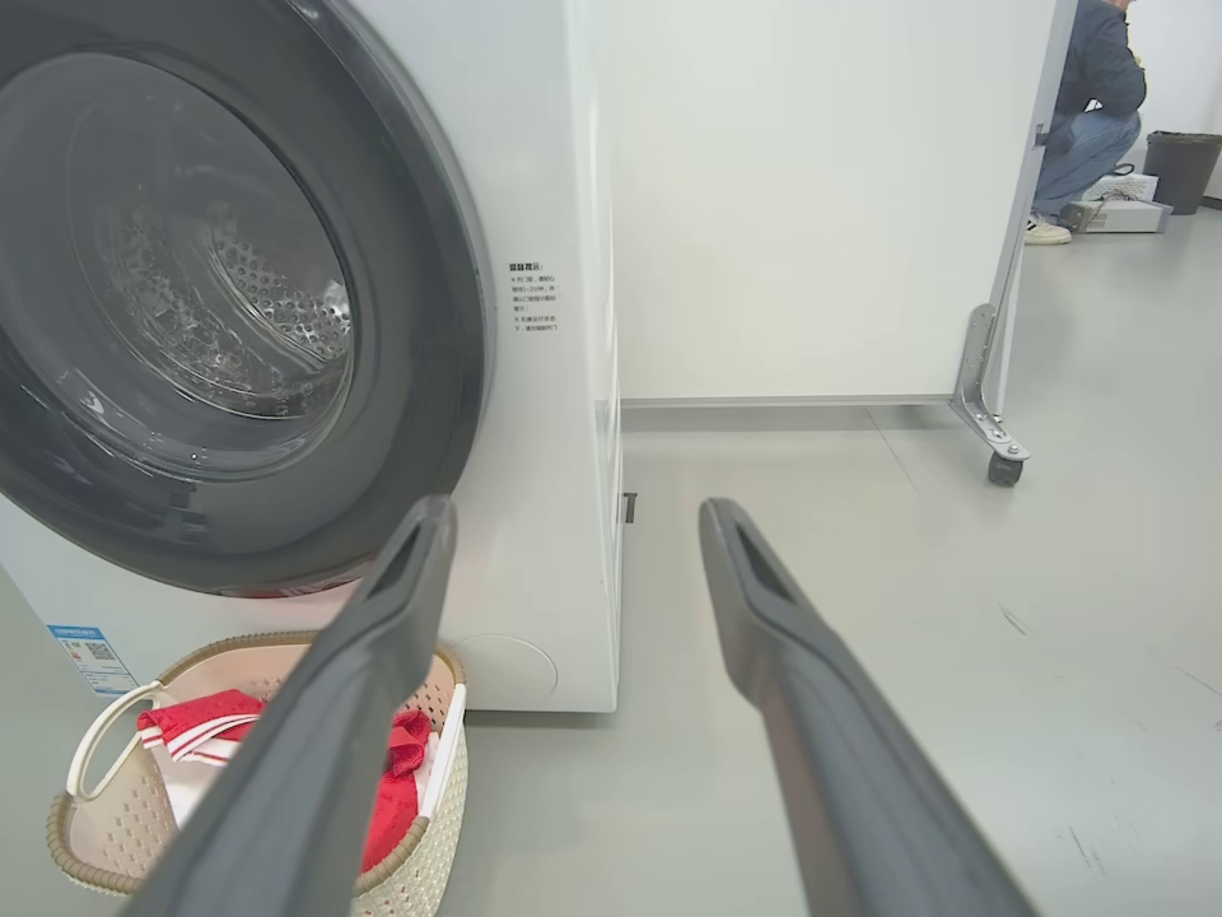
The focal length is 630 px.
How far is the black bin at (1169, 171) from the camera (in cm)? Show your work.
Actual size ≈ 21.3 cm
Edge pixels: (1143, 169), (1209, 175)
Size in pixels = √((1209 - 1143)² + (175 - 169)²) = 66 px
Distance from the camera = focal length × actual size / size in pixels = 630 × 21.3 / 66 = 203.3 cm
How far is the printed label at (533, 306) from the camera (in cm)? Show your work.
Actual size ≈ 3.9 cm
Edge pixels: (532, 261), (535, 332)
Size in pixels = √((535 - 532)² + (332 - 261)²) = 71 px
Distance from the camera = focal length × actual size / size in pixels = 630 × 3.9 / 71 = 34.6 cm
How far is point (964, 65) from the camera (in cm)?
70.6
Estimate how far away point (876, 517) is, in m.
0.778
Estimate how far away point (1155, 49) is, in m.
2.161
